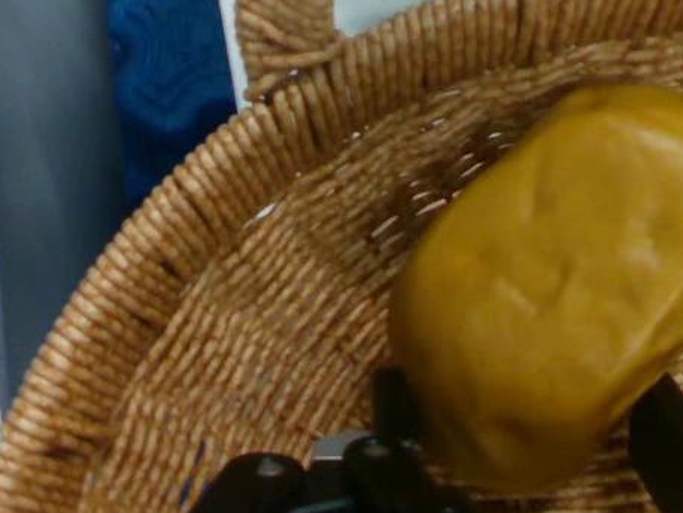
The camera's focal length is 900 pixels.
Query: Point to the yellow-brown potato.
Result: [580, 276]
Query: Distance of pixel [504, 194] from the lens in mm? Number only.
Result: 163
